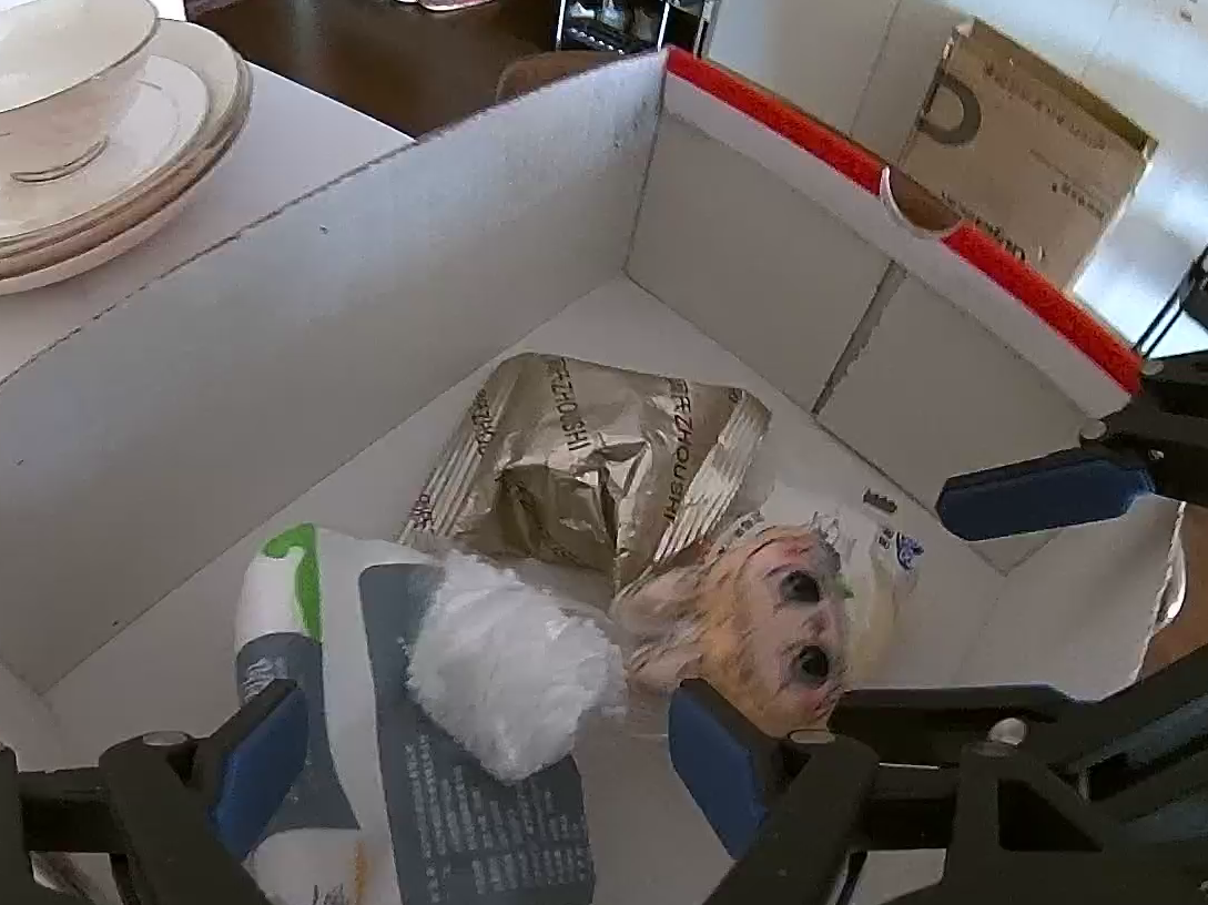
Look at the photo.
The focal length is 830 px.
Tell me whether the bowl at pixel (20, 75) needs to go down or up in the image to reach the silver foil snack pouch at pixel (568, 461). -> Down.
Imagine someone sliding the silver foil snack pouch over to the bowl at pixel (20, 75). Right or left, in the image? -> Left.
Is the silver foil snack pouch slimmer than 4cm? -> No.
